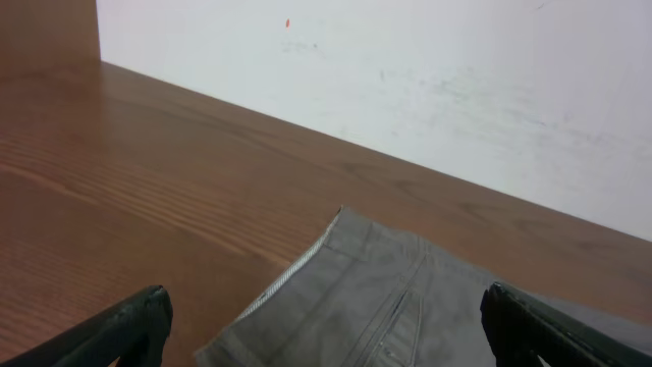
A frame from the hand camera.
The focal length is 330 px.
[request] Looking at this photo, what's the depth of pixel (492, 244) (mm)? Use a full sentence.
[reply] In this image, the depth of pixel (492, 244) is roughly 457 mm.
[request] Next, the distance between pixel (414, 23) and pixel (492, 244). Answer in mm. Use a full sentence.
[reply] Going straight from pixel (414, 23) to pixel (492, 244) covers 348 mm.
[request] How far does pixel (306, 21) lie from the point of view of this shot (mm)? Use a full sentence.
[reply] Seen from the camera, pixel (306, 21) lies at a depth of 535 mm.
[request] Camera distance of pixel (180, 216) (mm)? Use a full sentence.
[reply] The distance from the camera to pixel (180, 216) comes out to 344 mm.
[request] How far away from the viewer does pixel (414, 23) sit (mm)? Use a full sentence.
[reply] The distance from the camera to pixel (414, 23) comes out to 509 mm.
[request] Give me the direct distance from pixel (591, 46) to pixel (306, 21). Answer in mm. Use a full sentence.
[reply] Measured in 3D, the distance from pixel (591, 46) to pixel (306, 21) is 430 mm.
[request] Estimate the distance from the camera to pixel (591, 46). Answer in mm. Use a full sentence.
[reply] Pixel (591, 46) is at a depth of 479 mm.
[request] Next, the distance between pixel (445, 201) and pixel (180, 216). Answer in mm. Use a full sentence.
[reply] Going straight from pixel (445, 201) to pixel (180, 216) covers 384 mm.
